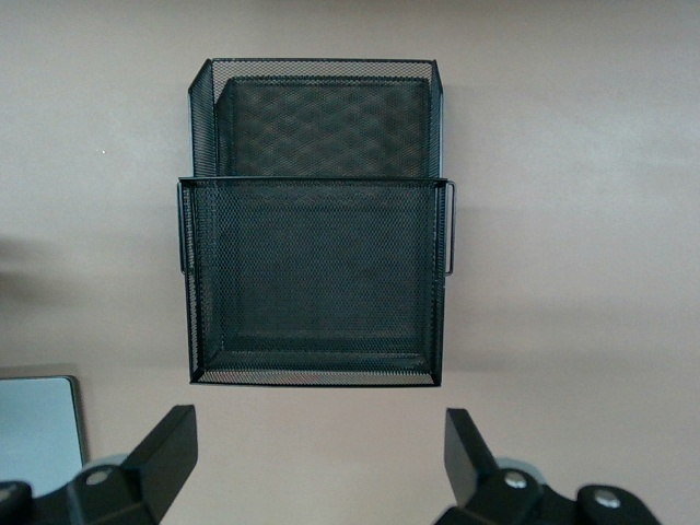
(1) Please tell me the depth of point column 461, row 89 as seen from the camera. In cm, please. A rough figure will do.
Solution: Its depth is about 52cm.
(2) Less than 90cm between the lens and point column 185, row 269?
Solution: yes
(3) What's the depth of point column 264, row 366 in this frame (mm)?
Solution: Its depth is about 430mm.
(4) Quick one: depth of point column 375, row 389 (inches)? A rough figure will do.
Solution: I'd say 23in.
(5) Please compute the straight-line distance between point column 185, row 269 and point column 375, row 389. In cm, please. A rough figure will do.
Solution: Roughly 30cm.
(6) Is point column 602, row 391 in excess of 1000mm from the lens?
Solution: no
